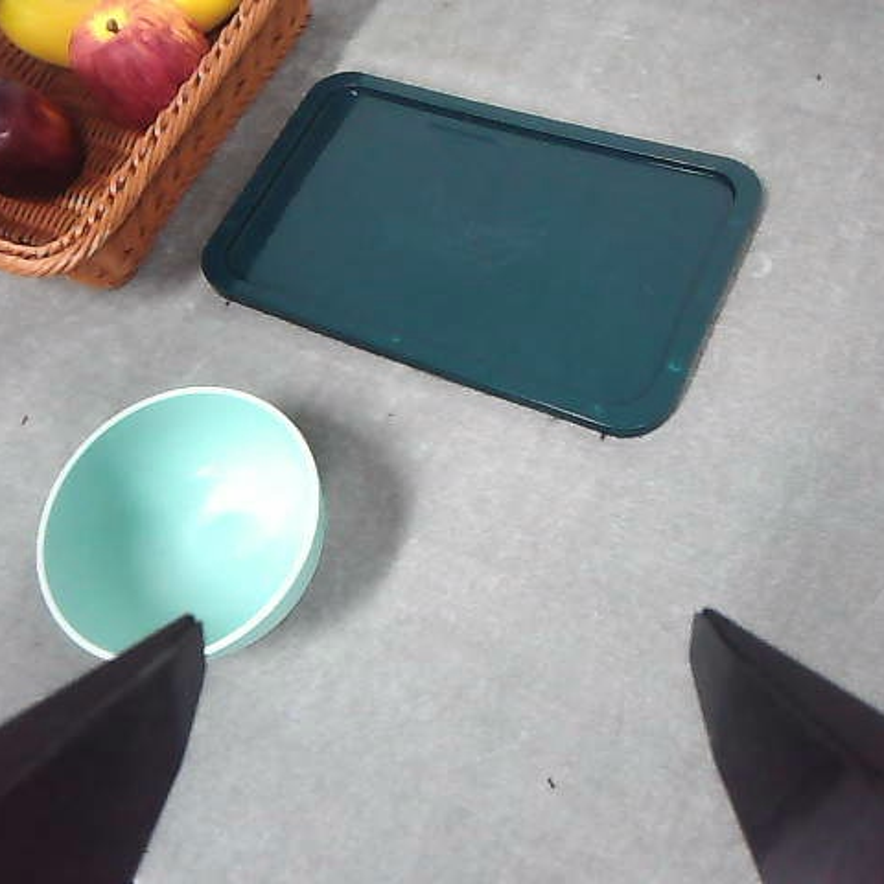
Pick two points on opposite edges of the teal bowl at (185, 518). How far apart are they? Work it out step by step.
Real size ≈ 11.9 cm
Opposite edges: (38, 524), (325, 520)
Size in the image = √((325 − 38)² + (524 − 520)²) = 287 px
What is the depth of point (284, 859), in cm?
33.1
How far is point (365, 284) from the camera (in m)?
0.44
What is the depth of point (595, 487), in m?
0.38
